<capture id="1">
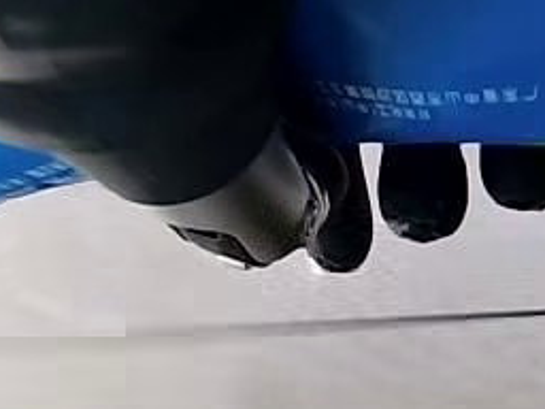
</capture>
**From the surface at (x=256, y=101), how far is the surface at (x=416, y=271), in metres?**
Approximately 0.454 meters.

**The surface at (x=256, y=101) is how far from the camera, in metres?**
Looks like 0.085 meters.

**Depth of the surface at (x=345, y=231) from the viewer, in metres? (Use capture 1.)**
Roughly 0.122 meters.

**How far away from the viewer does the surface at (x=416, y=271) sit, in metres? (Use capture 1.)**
Around 0.520 meters.

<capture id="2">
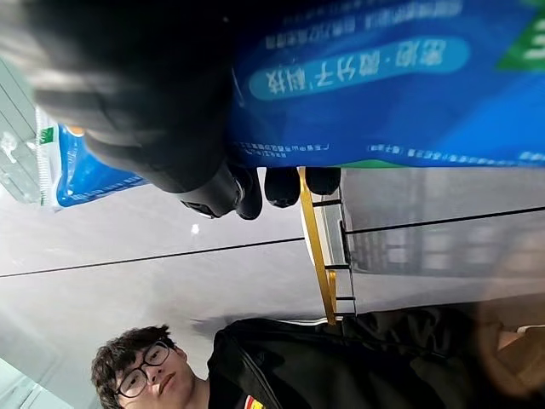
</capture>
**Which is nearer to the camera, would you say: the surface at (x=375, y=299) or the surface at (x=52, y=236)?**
the surface at (x=375, y=299)

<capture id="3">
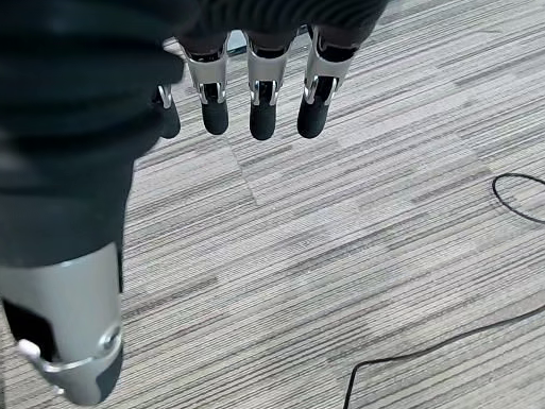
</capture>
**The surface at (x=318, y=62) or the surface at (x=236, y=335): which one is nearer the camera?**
The surface at (x=318, y=62) is the nearer one.

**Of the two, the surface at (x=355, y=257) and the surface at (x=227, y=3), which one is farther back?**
The farther one is the surface at (x=355, y=257).

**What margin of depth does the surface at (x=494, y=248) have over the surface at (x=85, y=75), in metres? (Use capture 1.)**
It's 0.407 meters farther away.

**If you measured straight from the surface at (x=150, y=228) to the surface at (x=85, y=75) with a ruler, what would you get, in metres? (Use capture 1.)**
Approximately 0.598 meters.

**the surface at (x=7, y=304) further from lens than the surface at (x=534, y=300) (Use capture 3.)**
No.

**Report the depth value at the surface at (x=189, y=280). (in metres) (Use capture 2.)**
Depth: 0.624 meters.

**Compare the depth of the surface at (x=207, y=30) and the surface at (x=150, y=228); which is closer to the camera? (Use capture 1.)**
The surface at (x=207, y=30).

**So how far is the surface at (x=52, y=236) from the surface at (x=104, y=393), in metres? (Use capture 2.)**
My estimate is 0.393 meters.

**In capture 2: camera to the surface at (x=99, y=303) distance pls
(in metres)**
0.765 meters, roughly.

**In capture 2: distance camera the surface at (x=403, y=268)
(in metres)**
About 0.452 meters.

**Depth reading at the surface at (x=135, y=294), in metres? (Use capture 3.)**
That's 0.605 meters.

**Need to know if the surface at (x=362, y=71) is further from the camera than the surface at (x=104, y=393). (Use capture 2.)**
No.

